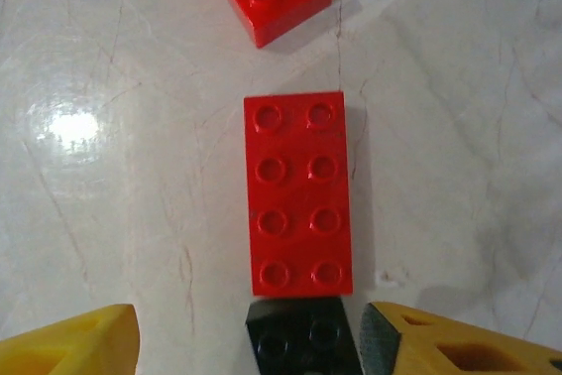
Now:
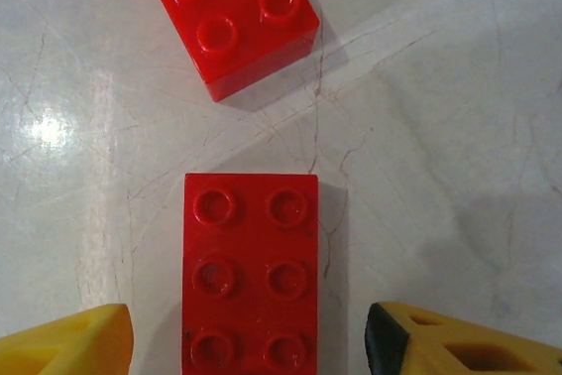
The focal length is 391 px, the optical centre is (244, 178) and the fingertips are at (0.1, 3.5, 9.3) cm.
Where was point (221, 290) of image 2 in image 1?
[276, 177]
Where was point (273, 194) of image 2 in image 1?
[310, 107]
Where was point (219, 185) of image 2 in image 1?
[270, 102]
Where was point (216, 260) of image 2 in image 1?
[271, 156]
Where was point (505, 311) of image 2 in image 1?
[498, 195]
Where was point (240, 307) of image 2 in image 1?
[290, 190]
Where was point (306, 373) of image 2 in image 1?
[342, 237]
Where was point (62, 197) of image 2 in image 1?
[145, 132]
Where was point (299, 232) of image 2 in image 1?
[331, 133]
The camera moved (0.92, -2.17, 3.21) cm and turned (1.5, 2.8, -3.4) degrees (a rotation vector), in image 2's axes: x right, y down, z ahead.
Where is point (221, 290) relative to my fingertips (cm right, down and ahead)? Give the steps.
Match in image 1: (276, 177)
Lens distortion: small
With the camera's turn undone = (276, 177) rotated by (-1.5, -2.8, 3.4) degrees = (257, 189)
Parallax in y = 189 - 290 = -101 px
Pixels from centre = 189 - 178 = 11 px
Depth = (focal length * move down - pixels from centre * move ahead) / parallax = (391 * (-2.17) - 11 * 3.21) / (-101) = (-848.47 - 35.31) / (-101) = -883.78 / (-101) = 8.8 cm
Right of the camera = (x - centre x) * depth / focal length = (221 - 244) * 8.8 / 391 = -0.5 cm
Down from the camera = (y - centre y) * depth / focal length = (290 - 178) * 8.8 / 391 = 2.5 cm
From the fingertips = (right, down, depth) - fingertips = (-0.5, 2.5, 8.8) - (0.1, 3.5, 9.3) = (-0.6, -1.0, -0.5) cm
Between the fingers? maybe
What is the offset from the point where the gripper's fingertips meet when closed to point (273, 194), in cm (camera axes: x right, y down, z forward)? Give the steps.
Match in image 1: (310, 107)
Lens distortion: small
With the camera's turn undone = (310, 107) rotated by (-1.5, -2.8, 3.4) degrees = (294, 121)
Parallax in y = 121 - 194 = -73 px
Pixels from centre = 121 - 178 = -57 px
Depth = (focal length * move down - pixels from centre * move ahead) / parallax = (391 * (-2.17) - (-57) * 3.21) / (-73) = (-848.47 - (-182.97)) / (-73) = -665.5 / (-73) = 9.1 cm
Right of the camera = (x - centre x) * depth / focal length = (273 - 244) * 9.1 / 391 = 0.7 cm
Down from the camera = (y - centre y) * depth / focal length = (194 - 178) * 9.1 / 391 = 0.4 cm
From the fingertips = (right, down, depth) - fingertips = (0.7, 0.4, 9.1) - (0.1, 3.5, 9.3) = (0.6, -3.1, -0.2) cm
Between the fingers? no
